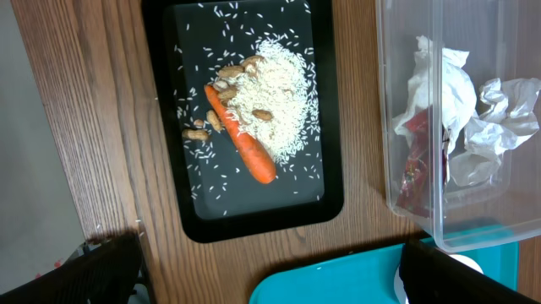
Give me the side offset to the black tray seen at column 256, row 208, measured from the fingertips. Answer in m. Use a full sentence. In the left-right direction, the black tray is displaced from the claw by 0.02 m left.
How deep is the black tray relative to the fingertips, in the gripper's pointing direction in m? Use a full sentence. The approach depth from the fingertips to the black tray is about 0.21 m.
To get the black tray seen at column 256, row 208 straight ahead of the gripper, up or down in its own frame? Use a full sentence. To aim directly at the black tray seen at column 256, row 208, the end effector must shift, in its own frame, down.
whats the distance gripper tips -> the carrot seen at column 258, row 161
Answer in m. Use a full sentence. The distance separating the carrot from the fingertips is 0.22 m.
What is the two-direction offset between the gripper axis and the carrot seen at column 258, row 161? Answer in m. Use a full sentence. The sideways and vertical offset from the gripper's axis to the carrot seen at column 258, row 161 is 0.01 m left and 0.07 m down.
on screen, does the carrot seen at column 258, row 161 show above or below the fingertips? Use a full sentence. In the 2D image, the carrot seen at column 258, row 161 is above the fingertips.
